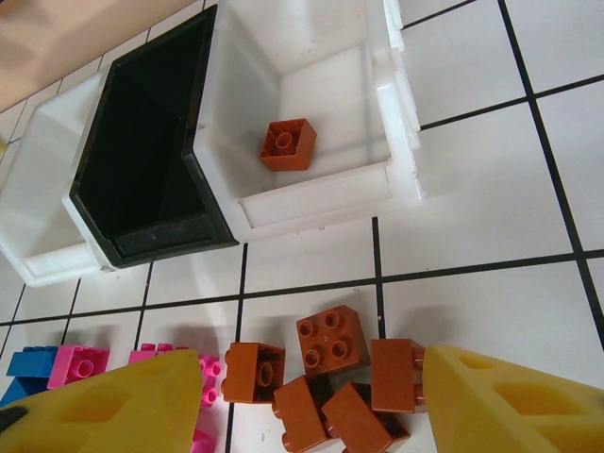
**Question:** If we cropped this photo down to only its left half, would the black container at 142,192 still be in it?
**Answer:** yes

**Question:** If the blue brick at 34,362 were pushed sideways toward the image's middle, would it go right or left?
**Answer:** right

